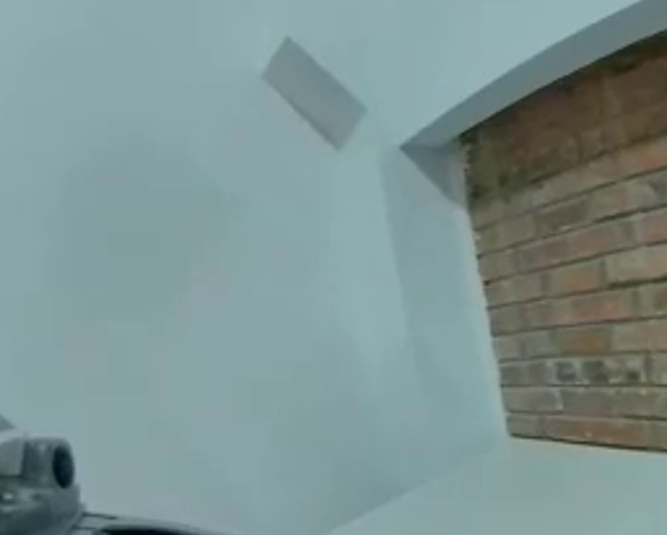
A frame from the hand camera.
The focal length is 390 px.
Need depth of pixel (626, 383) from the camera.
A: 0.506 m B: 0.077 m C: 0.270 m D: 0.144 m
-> A: 0.506 m
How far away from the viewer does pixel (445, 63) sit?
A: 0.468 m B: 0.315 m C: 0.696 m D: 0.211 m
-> C: 0.696 m
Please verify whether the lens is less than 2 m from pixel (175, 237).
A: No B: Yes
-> B: Yes
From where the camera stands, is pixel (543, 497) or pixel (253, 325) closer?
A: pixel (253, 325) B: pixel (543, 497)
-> B: pixel (543, 497)
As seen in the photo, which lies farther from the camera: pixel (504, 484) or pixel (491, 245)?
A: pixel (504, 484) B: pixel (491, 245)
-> B: pixel (491, 245)
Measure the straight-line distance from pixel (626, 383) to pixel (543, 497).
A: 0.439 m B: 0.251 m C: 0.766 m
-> B: 0.251 m
